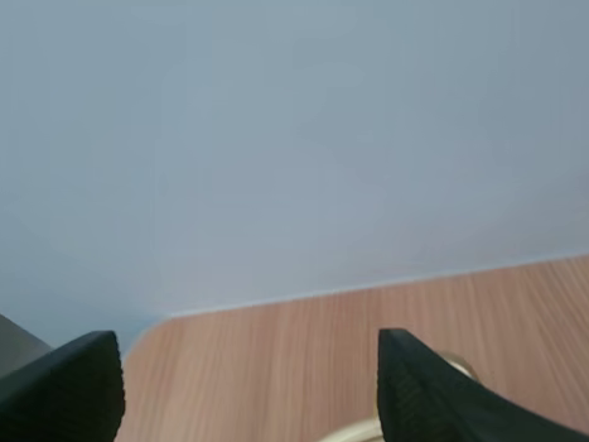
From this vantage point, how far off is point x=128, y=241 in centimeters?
Approx. 35.7 cm.
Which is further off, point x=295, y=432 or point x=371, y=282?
Point x=371, y=282.
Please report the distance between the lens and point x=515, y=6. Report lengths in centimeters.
Approx. 21.4 cm.
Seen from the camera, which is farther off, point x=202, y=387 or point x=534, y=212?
Point x=202, y=387.
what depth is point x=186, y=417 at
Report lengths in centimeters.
Approx. 36.1 cm.
